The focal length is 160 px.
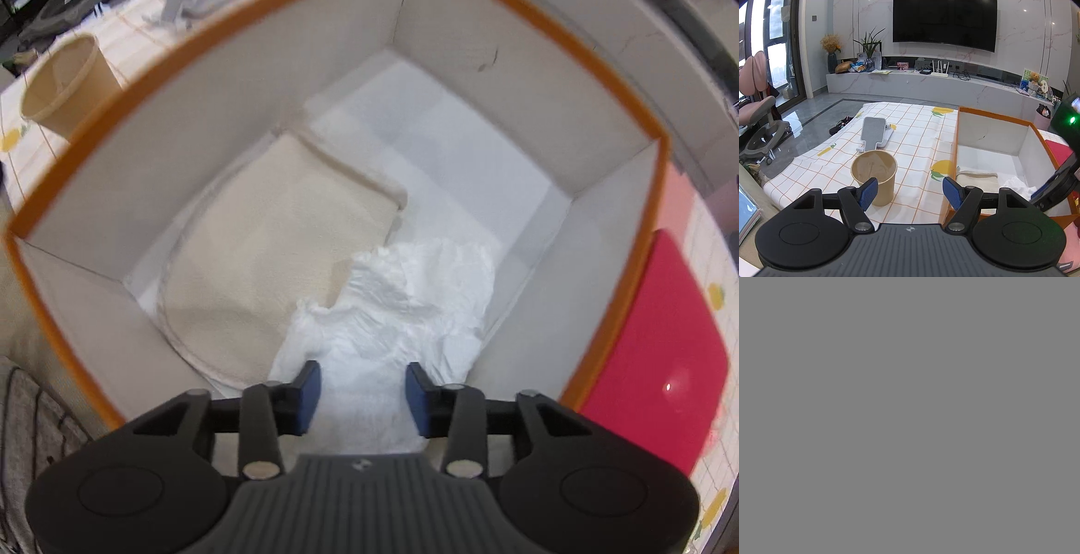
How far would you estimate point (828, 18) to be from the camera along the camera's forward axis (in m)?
1.593

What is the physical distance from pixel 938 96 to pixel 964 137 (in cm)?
138.8

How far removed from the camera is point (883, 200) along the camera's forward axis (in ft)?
0.863

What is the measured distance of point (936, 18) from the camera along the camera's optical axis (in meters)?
1.309

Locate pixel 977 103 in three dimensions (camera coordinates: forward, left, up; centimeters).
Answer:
(159.3, -72.9, 43.7)

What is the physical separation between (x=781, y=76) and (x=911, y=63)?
6.315 ft

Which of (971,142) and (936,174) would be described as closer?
(936,174)

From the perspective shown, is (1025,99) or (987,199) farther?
(1025,99)

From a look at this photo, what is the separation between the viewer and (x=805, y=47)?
151.3cm

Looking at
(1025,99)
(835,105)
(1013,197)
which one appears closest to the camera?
(1013,197)

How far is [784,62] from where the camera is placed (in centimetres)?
154.2

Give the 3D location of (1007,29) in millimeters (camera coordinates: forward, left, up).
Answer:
(1176, -1087, 1274)

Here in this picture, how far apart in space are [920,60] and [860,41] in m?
0.887

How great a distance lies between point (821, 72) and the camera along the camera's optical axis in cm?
196.5

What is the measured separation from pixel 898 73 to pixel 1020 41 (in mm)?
1507

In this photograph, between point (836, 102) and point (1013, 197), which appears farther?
point (836, 102)

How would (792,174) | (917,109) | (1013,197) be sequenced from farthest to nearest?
(917,109) > (792,174) > (1013,197)

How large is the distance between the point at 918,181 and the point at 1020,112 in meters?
1.723

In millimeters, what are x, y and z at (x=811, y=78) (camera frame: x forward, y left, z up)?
(1847, 1421, 939)

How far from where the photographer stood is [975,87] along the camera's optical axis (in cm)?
150.6

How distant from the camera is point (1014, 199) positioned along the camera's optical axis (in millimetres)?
73

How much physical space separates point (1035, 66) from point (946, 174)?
197.1cm

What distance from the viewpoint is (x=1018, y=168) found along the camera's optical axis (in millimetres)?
348
